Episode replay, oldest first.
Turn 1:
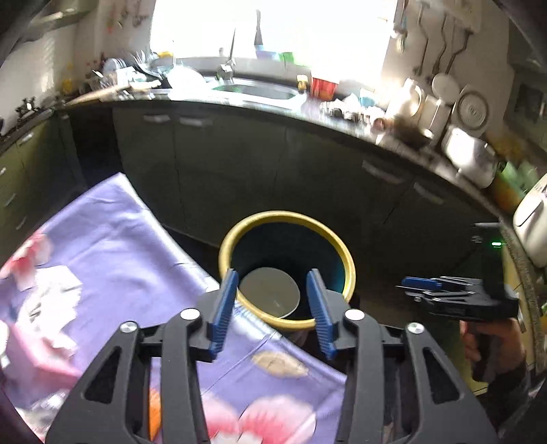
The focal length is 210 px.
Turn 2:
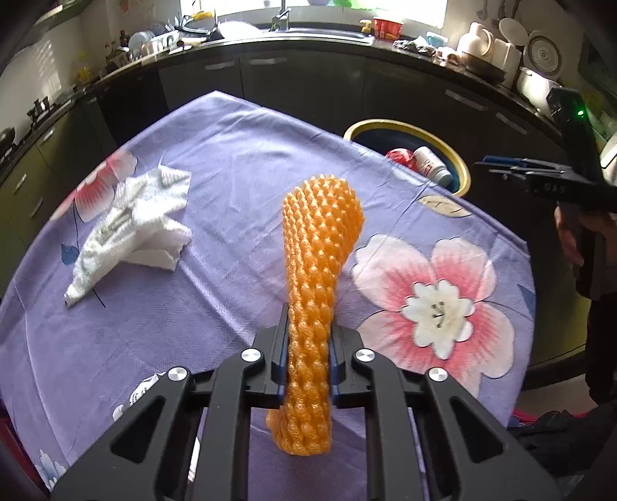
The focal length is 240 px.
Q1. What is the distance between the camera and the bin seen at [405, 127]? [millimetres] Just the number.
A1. 408

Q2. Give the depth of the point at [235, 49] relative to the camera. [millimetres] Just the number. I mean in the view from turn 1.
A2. 740

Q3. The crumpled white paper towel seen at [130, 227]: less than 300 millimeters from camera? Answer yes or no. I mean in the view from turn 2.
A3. yes

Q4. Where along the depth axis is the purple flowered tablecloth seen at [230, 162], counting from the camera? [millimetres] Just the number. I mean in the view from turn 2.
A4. 247

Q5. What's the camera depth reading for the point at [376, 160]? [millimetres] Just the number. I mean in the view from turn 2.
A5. 246

